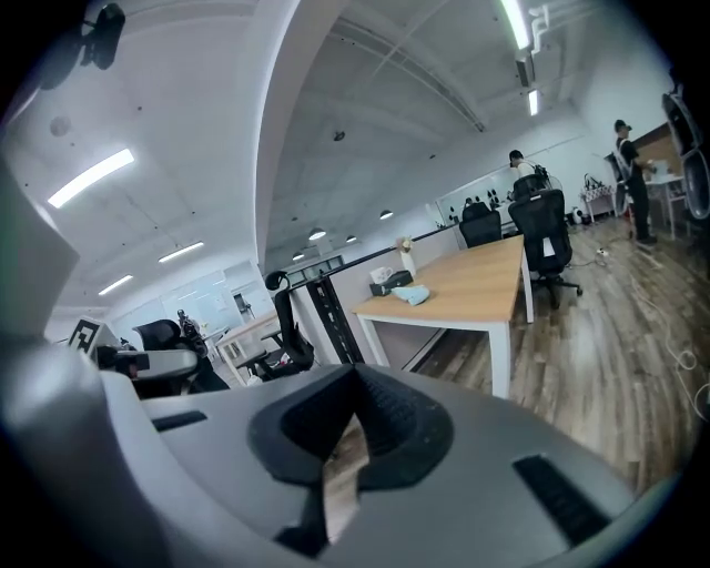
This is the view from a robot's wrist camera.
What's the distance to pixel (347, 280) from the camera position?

about 1.011 m

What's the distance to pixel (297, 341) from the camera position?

about 1.300 m

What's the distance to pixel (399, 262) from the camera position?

about 1.247 m

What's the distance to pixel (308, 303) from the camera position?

about 1.127 m

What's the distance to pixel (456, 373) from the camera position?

about 1.013 m

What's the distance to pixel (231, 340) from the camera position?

about 1.617 m

